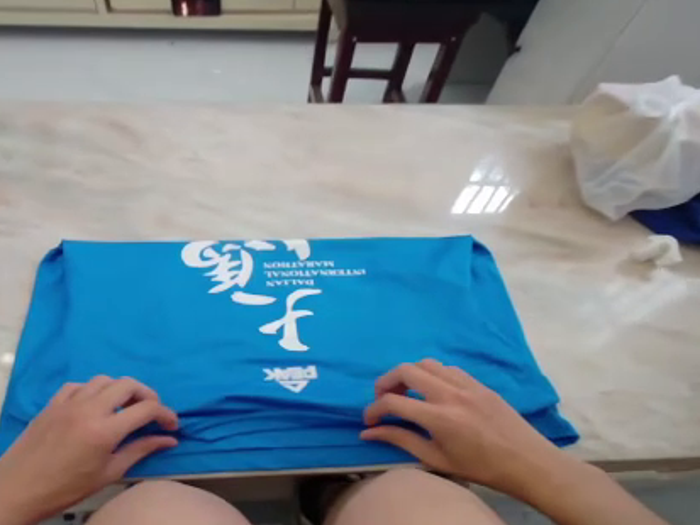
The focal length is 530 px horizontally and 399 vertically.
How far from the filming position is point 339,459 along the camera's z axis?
0.415 meters

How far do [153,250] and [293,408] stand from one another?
0.289 m

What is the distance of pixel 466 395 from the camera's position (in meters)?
0.399

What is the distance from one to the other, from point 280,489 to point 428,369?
38.2 centimetres

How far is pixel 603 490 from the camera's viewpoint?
34.8cm

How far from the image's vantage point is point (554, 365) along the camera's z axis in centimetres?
57.0

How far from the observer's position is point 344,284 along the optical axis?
22.50 inches

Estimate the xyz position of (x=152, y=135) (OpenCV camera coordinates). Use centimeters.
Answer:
(-27.5, -22.5, 75.0)

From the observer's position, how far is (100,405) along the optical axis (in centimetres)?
35.3

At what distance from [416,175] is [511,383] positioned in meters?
0.421

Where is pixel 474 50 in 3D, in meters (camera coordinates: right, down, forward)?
(0.248, -0.575, 1.310)

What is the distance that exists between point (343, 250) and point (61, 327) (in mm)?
318

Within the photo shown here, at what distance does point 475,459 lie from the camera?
364mm

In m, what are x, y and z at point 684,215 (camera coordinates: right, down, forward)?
(0.386, -0.062, 0.715)

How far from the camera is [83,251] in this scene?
0.546 m

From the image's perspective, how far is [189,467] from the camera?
1.270 ft

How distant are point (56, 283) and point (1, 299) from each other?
66 mm
